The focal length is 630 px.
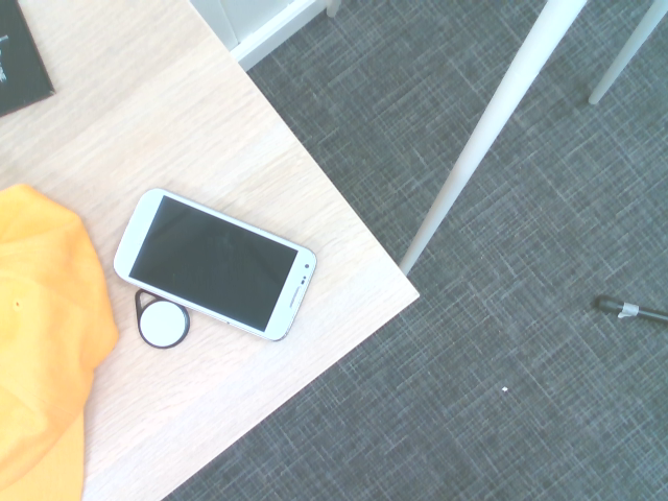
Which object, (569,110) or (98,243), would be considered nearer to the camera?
(98,243)

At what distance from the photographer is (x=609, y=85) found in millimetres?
1131

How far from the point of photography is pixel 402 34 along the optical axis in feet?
3.964

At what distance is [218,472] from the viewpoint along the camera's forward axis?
3.764 ft

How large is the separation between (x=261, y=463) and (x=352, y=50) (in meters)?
0.785

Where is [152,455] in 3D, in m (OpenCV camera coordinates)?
(-0.126, 0.146, 0.441)

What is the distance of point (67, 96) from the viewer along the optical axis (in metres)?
0.449

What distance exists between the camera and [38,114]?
0.449 metres

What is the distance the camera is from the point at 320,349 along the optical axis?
1.451 ft

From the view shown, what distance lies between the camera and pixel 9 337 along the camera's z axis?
15.22 inches

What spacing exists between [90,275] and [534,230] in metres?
0.910

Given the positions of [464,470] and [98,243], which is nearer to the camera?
[98,243]

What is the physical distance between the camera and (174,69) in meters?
0.448

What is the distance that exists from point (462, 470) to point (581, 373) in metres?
0.277

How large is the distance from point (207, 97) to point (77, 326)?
178mm

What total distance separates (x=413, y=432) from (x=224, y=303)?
2.637 feet

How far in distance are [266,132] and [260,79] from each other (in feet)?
2.656

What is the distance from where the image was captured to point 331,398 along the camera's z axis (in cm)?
115.2

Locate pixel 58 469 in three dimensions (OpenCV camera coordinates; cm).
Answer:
(-18.9, 15.4, 43.7)

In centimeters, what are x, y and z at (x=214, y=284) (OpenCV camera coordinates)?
(-8.3, 2.7, 43.6)

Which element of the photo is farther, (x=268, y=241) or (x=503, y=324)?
(x=503, y=324)
